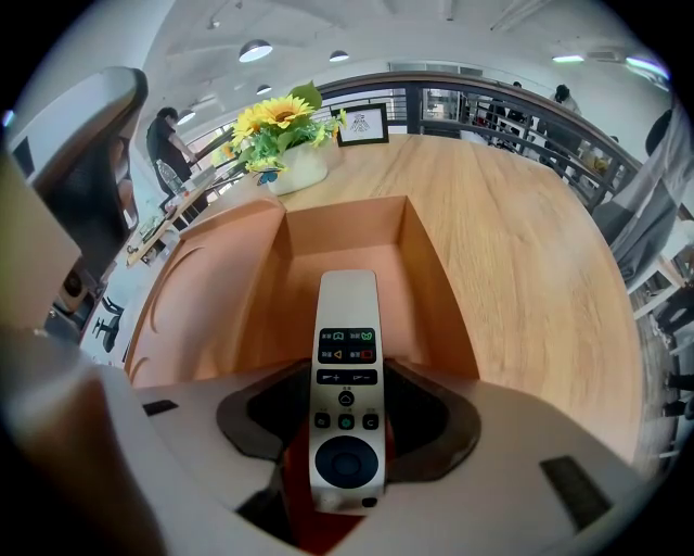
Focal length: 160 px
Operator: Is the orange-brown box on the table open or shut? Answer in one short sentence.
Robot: The box is open.
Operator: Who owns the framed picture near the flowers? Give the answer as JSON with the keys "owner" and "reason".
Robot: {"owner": null, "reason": "The photo doesn't show who owns the framed picture."}
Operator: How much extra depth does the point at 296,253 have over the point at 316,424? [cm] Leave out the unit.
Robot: 9.7
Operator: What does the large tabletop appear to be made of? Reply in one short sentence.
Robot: It appears to be made of light wood or a wood-look board.
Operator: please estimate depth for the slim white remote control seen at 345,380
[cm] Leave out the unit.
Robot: 8.4
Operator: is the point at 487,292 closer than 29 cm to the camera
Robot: Yep
